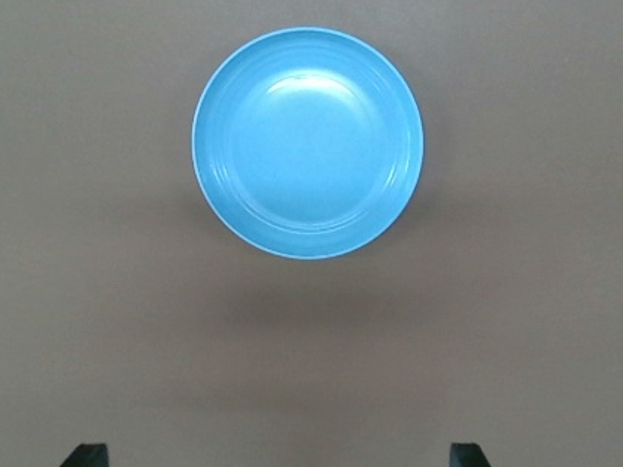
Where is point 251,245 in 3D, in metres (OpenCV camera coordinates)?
(-0.056, 0.011, 0.541)

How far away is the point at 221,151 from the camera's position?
1.669 feet

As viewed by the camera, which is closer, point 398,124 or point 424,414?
point 398,124

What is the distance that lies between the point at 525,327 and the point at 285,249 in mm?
246

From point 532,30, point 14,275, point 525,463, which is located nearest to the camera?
point 532,30

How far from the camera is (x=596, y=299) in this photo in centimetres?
54.7

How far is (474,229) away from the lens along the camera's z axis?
532mm

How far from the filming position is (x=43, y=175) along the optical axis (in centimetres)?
53.0

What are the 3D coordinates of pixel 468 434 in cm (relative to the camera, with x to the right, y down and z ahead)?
(16.2, 20.7, 58.9)

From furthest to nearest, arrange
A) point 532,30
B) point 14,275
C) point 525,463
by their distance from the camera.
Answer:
point 525,463, point 14,275, point 532,30

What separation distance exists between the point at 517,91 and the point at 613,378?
30.1cm

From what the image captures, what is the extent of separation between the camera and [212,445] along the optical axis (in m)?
0.600

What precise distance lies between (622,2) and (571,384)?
0.356m

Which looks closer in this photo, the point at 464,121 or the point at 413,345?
the point at 464,121

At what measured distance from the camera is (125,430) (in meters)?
0.598

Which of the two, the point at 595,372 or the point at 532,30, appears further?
the point at 595,372

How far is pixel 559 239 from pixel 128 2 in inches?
17.17

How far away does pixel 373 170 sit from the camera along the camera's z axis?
0.514 meters

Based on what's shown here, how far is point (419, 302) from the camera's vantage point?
55.2 cm

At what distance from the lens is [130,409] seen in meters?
0.591

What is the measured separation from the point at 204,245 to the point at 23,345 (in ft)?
0.708

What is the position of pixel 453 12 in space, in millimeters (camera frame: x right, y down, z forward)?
(120, -186, 484)

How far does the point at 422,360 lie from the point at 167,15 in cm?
39.4
